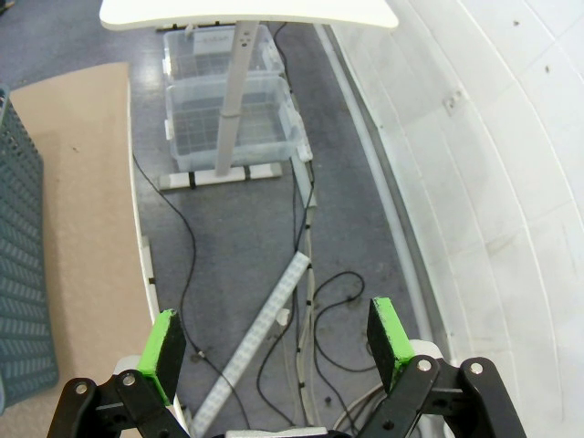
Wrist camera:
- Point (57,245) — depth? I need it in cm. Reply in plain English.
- In this image, the depth of point (57,245) is roughly 30.3 cm.
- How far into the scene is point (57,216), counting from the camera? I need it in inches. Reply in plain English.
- From the viewpoint of this photo, point (57,216) is 12.3 in away.
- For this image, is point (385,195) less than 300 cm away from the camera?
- Yes.
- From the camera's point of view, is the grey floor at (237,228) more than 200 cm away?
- No.
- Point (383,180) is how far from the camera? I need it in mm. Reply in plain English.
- In camera coordinates, point (383,180) has a depth of 1482 mm.
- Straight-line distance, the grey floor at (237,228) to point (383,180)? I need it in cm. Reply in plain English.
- The real-world distance between the grey floor at (237,228) and point (383,180) is approximately 70.0 cm.
